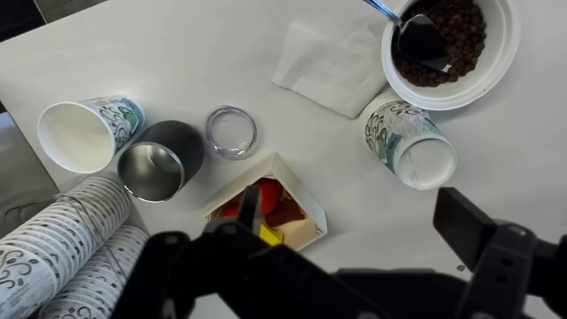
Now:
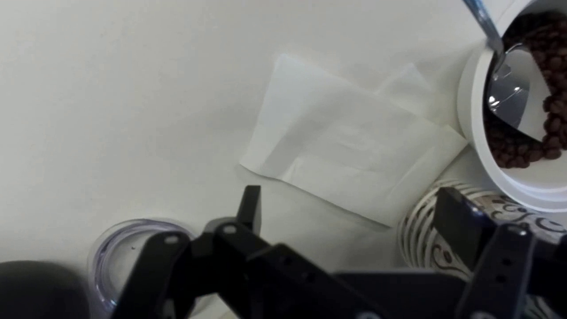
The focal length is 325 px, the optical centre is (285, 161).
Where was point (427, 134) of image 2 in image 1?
[371, 66]
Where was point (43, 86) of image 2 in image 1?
[183, 42]
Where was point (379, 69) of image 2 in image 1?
[346, 29]
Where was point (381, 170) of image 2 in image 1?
[346, 86]
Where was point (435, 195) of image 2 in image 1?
[373, 100]
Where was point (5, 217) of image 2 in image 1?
[169, 102]
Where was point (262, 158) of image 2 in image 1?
[281, 78]
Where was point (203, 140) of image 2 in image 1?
[253, 68]
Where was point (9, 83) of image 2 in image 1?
[169, 41]
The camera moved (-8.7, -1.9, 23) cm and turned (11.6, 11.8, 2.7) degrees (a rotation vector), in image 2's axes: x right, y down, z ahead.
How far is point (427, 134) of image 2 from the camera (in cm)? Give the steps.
Same point in image 1: (371, 66)
Lens distortion: small
Without the rotation = (371, 66) rotated by (-11.6, -11.8, -2.7) degrees = (297, 134)
Disparity in x = 297 - 427 = -130 px
Pixels from centre = 297 - 285 = 12 px
Depth = (focal length * move right - pixels from centre * move ahead) / disparity = (325 * (-8.7) - 12 * 23) / (-130) = (-2827.5 - 276) / (-130) = -3103.5 / (-130) = 23.9 cm
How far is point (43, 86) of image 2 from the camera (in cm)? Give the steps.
Same point in image 1: (183, 42)
Lens distortion: small
Without the rotation = (183, 42) rotated by (-11.6, -11.8, -2.7) degrees = (107, 112)
Disparity in x = 107 - 43 = 64 px
Pixels from centre = 107 - 285 = -178 px
Depth = (focal length * move right - pixels from centre * move ahead) / disparity = (325 * (-8.7) - (-178) * 23) / 64 = (-2827.5 - (-4094)) / 64 = 1266.5 / 64 = 19.8 cm
